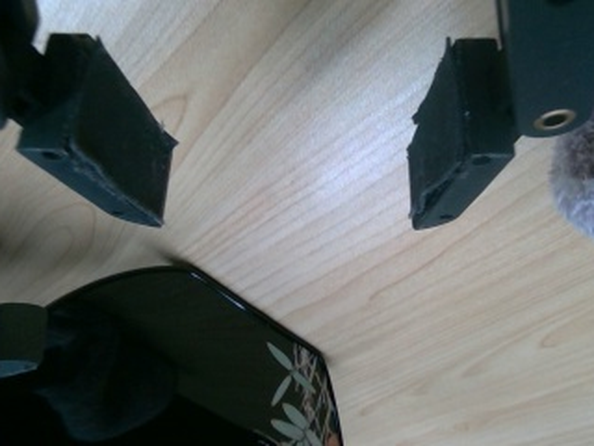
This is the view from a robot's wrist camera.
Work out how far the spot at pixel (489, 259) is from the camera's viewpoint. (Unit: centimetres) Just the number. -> 18.0
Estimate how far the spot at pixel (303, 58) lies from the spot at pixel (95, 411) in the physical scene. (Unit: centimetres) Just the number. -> 14.7
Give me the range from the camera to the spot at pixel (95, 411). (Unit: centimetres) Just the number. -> 15.3
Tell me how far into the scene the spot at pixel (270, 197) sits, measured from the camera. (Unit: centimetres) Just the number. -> 17.3
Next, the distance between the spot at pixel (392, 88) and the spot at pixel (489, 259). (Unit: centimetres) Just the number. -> 9.5
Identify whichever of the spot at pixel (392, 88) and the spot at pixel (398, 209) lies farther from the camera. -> spot at pixel (398, 209)
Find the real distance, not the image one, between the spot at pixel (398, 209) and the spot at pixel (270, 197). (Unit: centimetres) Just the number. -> 5.4
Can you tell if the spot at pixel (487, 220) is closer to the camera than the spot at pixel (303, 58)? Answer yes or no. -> no
